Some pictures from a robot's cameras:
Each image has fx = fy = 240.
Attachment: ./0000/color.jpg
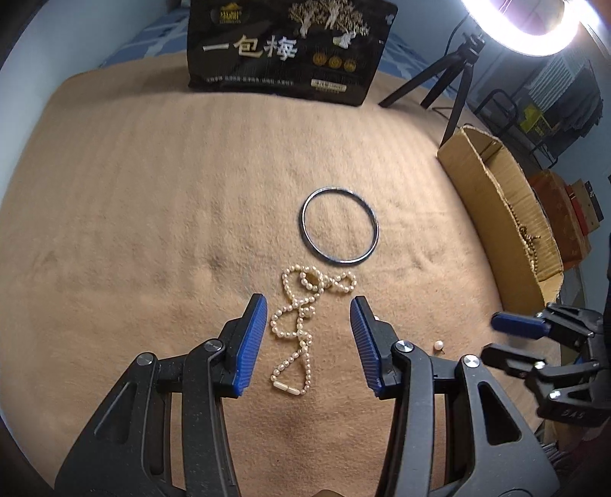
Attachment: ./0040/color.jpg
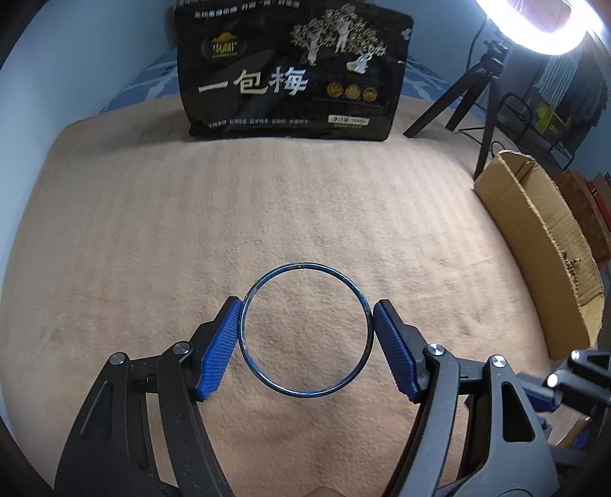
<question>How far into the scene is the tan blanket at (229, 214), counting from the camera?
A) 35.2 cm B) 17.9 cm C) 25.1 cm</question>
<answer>B</answer>
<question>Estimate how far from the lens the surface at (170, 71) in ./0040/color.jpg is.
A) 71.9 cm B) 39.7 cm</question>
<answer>B</answer>
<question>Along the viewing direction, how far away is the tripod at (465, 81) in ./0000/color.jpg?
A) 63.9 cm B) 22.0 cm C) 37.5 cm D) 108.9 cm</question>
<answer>B</answer>
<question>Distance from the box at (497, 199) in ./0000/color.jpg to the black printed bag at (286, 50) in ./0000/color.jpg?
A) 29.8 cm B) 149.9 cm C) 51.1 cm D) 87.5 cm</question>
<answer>A</answer>
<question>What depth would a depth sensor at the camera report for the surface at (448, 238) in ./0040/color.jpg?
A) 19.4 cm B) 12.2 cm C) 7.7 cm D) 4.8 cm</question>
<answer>A</answer>
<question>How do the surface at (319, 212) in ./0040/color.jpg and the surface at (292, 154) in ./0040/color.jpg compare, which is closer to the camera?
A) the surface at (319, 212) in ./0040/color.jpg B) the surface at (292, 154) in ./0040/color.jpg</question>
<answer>A</answer>
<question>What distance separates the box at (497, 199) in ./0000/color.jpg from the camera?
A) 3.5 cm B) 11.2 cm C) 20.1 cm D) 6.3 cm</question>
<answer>C</answer>
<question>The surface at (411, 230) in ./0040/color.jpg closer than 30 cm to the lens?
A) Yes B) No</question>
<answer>A</answer>
